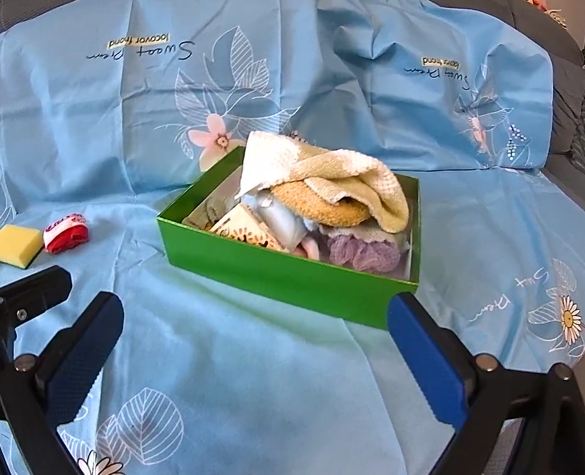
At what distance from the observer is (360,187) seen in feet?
1.086

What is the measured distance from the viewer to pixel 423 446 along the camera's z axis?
21.3 centimetres

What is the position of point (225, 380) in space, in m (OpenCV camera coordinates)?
(-0.056, 0.128, 0.255)

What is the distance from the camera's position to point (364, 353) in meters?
0.281

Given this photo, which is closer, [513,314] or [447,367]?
[447,367]

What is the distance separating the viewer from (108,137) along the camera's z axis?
0.392 metres

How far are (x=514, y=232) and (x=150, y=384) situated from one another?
0.536 metres

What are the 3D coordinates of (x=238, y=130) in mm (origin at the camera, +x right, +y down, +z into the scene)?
(-78, -159, 446)

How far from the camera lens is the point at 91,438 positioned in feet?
0.616

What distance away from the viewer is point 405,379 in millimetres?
261

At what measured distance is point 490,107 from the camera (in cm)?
55.1

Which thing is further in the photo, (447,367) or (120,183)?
(120,183)

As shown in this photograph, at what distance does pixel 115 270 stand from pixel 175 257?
8.6 centimetres

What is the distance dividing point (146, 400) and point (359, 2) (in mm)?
657

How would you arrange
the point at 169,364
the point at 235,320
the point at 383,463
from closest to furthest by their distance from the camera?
the point at 383,463, the point at 169,364, the point at 235,320

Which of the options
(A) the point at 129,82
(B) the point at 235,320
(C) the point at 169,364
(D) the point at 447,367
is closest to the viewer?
(D) the point at 447,367

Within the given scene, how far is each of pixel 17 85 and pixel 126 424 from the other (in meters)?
0.517

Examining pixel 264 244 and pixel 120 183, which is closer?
pixel 264 244

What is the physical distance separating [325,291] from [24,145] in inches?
20.13

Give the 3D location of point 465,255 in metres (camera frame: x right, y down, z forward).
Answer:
(0.240, 0.031, 0.393)

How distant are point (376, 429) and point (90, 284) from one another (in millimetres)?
345

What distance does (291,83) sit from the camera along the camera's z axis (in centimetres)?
43.2

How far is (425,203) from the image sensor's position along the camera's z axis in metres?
0.487
